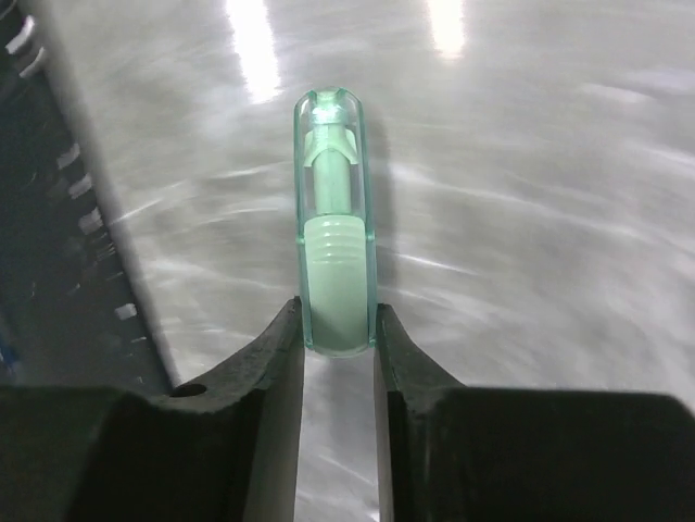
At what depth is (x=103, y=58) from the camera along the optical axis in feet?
0.47

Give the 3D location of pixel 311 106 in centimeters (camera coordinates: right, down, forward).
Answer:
(-1.4, -5.0, 13.9)

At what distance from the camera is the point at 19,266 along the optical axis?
0.17m

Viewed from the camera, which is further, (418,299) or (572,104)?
(418,299)

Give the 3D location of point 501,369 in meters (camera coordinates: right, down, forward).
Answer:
(0.060, 0.046, 0.176)

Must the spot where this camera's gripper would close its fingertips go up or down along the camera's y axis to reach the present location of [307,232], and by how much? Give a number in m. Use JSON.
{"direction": "up", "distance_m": 0.027}

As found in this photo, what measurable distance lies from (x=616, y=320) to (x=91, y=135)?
209mm

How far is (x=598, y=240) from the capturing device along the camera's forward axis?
0.514 feet

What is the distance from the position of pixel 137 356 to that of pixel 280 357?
114 millimetres

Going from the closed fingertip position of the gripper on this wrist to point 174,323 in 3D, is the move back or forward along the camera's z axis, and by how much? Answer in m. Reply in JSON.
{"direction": "forward", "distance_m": 0.025}

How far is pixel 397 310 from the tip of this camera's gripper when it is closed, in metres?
0.03

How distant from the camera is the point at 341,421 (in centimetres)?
18.6

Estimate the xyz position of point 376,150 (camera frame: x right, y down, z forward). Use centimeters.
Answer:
(0.7, -3.8, 14.9)

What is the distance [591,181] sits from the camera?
0.492 feet

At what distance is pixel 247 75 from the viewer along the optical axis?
143 mm

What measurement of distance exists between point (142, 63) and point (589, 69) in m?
0.15

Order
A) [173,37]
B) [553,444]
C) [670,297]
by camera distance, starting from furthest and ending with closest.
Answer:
1. [670,297]
2. [173,37]
3. [553,444]

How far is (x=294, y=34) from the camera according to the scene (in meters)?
0.14

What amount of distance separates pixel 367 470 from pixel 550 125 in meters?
0.16

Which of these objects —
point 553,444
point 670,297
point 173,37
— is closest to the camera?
point 553,444

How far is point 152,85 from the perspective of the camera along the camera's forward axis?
145mm

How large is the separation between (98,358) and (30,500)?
0.571 feet

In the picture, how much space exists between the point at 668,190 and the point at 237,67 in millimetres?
156

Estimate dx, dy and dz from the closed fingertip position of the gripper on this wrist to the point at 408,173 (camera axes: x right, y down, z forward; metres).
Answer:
(0.024, -0.049, 0.002)

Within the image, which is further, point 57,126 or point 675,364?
point 675,364

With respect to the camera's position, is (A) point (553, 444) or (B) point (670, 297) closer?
(A) point (553, 444)

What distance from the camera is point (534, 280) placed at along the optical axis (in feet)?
0.53
